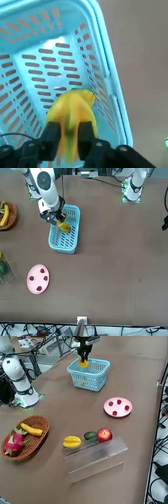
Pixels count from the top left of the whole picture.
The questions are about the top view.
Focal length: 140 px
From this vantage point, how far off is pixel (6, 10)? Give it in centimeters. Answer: Around 17.2 centimeters
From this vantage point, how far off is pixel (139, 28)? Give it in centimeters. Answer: Around 37.6 centimeters
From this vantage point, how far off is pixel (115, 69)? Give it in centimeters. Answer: Around 20.8 centimeters
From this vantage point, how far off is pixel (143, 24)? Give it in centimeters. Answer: Around 37.4 centimeters
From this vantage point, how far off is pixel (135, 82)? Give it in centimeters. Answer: Around 41.4 centimeters
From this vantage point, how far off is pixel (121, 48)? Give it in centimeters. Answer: Around 38.3 centimeters
